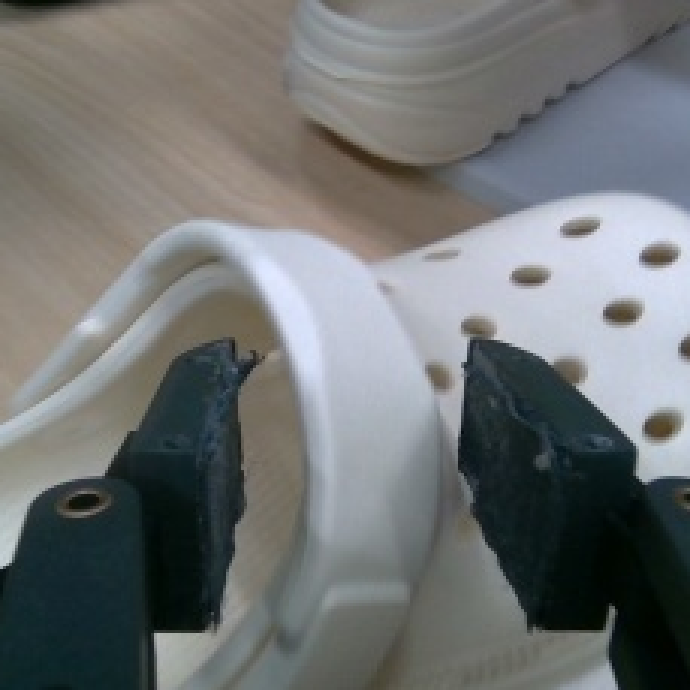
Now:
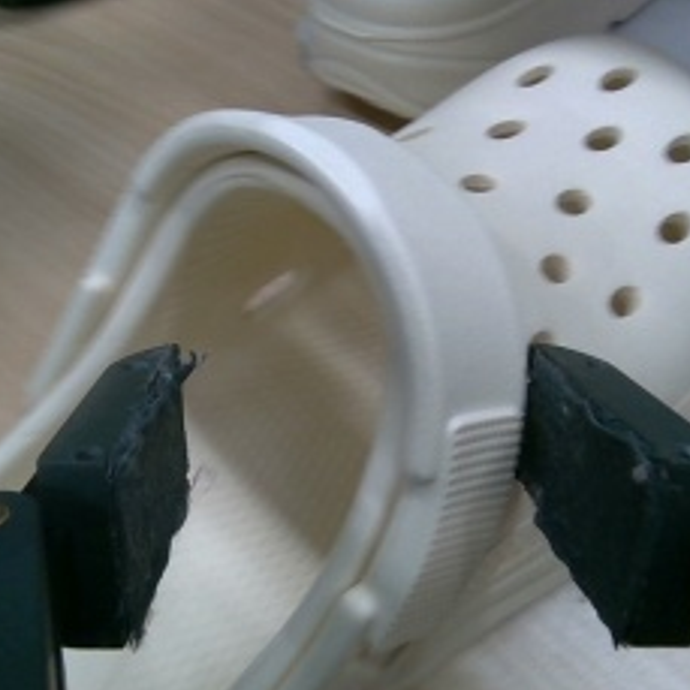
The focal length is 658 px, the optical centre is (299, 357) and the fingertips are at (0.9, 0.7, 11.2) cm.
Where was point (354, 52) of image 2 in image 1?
[331, 90]
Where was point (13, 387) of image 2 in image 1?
out of view
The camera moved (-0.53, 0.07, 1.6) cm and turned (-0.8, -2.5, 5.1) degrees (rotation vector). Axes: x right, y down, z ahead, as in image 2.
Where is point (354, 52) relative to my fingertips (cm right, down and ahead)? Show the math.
Same point in image 1: (331, 90)
Lens distortion: small
With the camera's turn undone = (331, 90) rotated by (0.8, 2.5, -5.1) degrees = (336, 76)
Shift in y = 76 - 52 = 24 px
Pixels from centre = 76 - 357 = -281 px
Depth = (focal length · move down - pixels from centre · move ahead) / shift = (658 · 0.07 - (-281) · 1.6) / 24 = (46.06 - (-449.6)) / 24 = 495.66 / 24 = 20.7 cm
Right of the camera = (x - centre x) · depth / focal length = (354 - 299) · 20.7 / 658 = 1.7 cm
Down from the camera = (y - centre y) · depth / focal length = (52 - 357) · 20.7 / 658 = -9.6 cm
Offset = (right, down, depth) - fingertips = (1.7, -9.6, 20.7) - (0.9, 0.7, 11.2) = (0.8, -10.3, 9.5) cm
If I closed now, would that point be between the fingertips? no
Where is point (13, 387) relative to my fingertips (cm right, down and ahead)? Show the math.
Same point in image 1: out of view, so can't triangulate
Estimated depth ≈ 21.2 cm
Right of the camera = (x - centre x) · depth / focal length = (13 - 299) · 21.2 / 658 = -9.2 cm
Down from the camera = (y - centre y) · depth / focal length = (387 - 357) · 21.2 / 658 = 1.0 cm
Offset = (right, down, depth) - fingertips = (-9.2, 1.0, 21.2) - (0.9, 0.7, 11.2) = (-10.1, 0.3, 10.0) cm
If I closed now, would that point be between the fingertips? no
